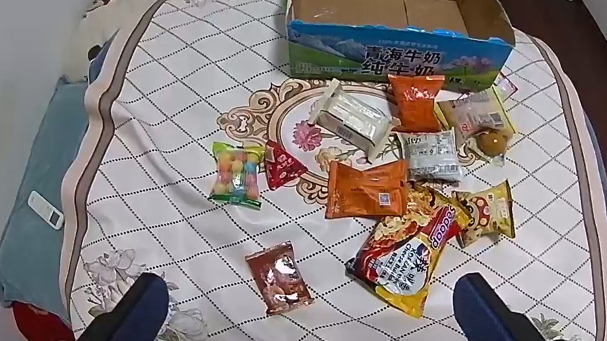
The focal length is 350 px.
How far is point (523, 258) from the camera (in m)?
0.43
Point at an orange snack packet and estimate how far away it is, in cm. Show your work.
Location: (377, 191)
Opposite edges: (328, 189), (405, 188)
Apparent size = sqrt((405 - 328)^2 + (189 - 188)^2) = 77 px
Real size ≈ 10.8 cm
Distance from the camera = focal length * real size / apparent size = 350 * 10.8 / 77 = 49.1 cm
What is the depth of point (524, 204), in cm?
46.3
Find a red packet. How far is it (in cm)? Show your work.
Location: (282, 168)
Opposite edges: (269, 140), (290, 182)
Apparent size = sqrt((290 - 269)^2 + (182 - 140)^2) = 47 px
Real size ≈ 6.8 cm
Distance from the camera = focal length * real size / apparent size = 350 * 6.8 / 47 = 50.6 cm
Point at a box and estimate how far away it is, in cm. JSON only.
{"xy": [370, 11], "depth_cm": 60.0}
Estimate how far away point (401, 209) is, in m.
0.46
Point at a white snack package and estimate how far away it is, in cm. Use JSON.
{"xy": [430, 155], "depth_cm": 48.1}
